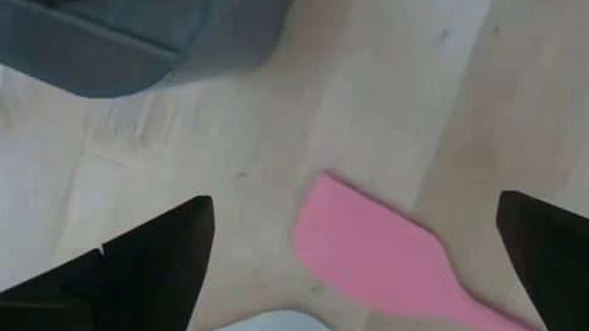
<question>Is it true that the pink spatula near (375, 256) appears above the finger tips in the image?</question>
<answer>no</answer>
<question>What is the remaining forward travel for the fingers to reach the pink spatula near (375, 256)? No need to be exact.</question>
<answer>about 3 centimeters</answer>
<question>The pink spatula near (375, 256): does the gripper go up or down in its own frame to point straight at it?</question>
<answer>down</answer>
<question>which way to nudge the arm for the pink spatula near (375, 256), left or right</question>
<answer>right</answer>
